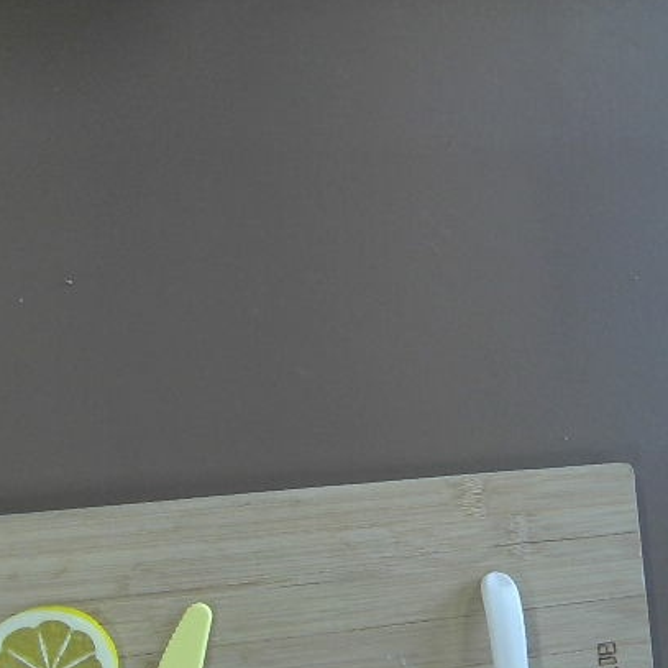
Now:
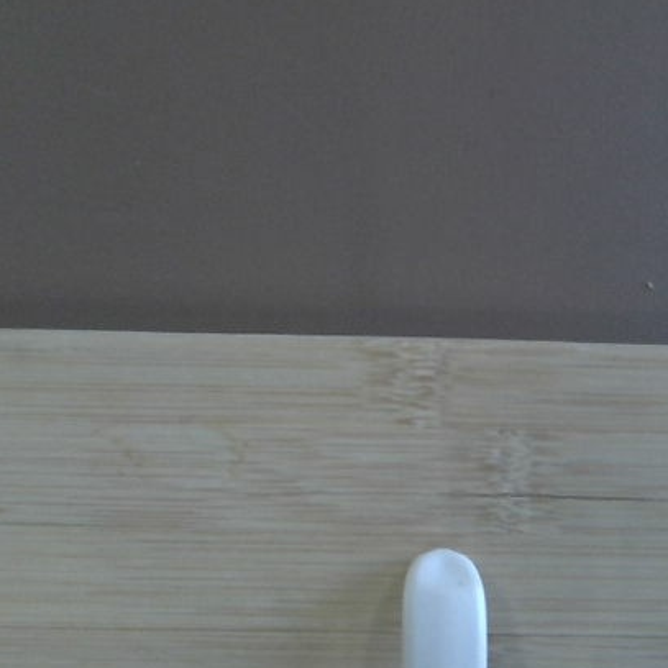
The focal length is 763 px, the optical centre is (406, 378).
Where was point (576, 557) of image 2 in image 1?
[552, 568]
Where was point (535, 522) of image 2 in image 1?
[532, 554]
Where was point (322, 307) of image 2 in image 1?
[418, 464]
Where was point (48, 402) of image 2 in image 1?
[307, 524]
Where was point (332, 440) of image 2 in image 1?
[439, 527]
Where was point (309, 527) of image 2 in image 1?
[432, 569]
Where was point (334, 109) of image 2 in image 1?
[414, 369]
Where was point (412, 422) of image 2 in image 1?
[473, 514]
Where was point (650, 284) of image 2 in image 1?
[565, 438]
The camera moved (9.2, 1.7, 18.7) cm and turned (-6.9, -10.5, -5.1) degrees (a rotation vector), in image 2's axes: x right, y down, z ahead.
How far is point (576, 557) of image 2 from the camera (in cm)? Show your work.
Same point in image 1: (552, 568)
Lens distortion: small
Without the rotation = (552, 568) rotated by (6.9, 10.5, 5.1) degrees = (684, 499)
Parallax in x = 684 - 576 = 108 px
Pixels from centre = 684 - 406 = 278 px
Depth = (focal length * move right - pixels from centre * move ahead) / parallax = (763 * 9.2 - 278 * 18.7) / 108 = (7019.6 - 5198.6) / 108 = 1821 / 108 = 16.9 cm
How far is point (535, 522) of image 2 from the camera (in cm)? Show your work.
Same point in image 1: (532, 554)
Lens distortion: small
Without the rotation = (532, 554) rotated by (6.9, 10.5, 5.1) degrees = (665, 482)
Parallax in x = 665 - 535 = 130 px
Pixels from centre = 665 - 406 = 259 px
Depth = (focal length * move right - pixels from centre * move ahead) / parallax = (763 * 9.2 - 259 * 18.7) / 130 = (7019.6 - 4843.3) / 130 = 2176.3 / 130 = 16.7 cm
